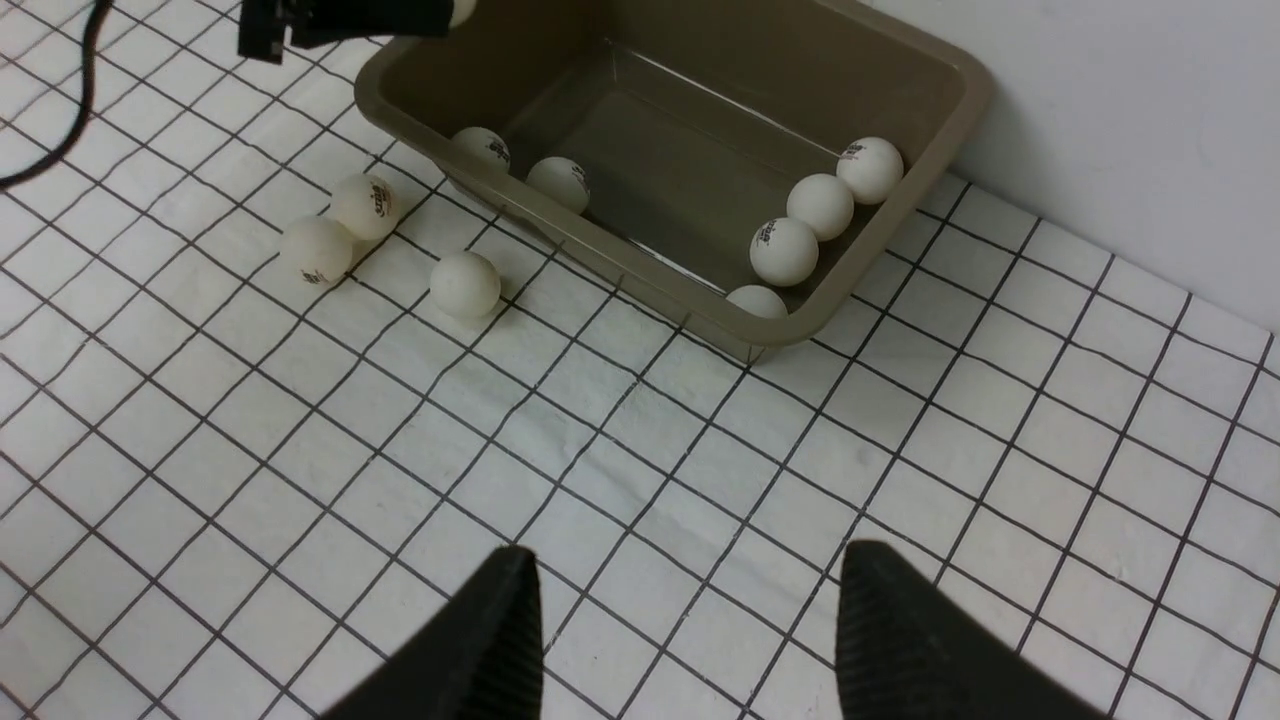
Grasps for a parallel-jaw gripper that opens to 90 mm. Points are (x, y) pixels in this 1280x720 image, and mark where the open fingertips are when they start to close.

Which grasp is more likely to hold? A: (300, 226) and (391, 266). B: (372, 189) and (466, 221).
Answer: A

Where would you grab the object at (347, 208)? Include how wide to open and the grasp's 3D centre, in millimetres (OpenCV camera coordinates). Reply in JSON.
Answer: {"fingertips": [[273, 245], [380, 290]], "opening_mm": 81, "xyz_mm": [-207, -67, 564]}

